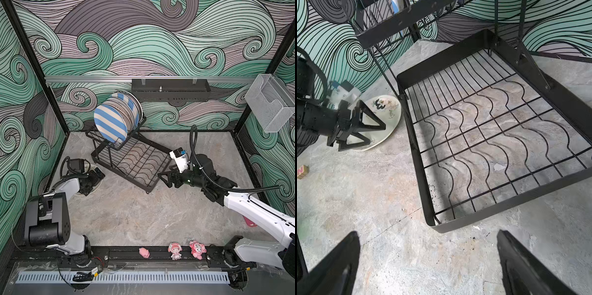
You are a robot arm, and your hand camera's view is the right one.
How far does the arm still need to advance before the fingertips are even with the dish rack at x=567, y=107?
A) 10.2 cm
B) 5.0 cm
C) 20.8 cm
C

Is the dish rack at x=567, y=107 left or right of the gripper, and by how much?
A) right: 23.5 cm
B) left: 23.5 cm
A

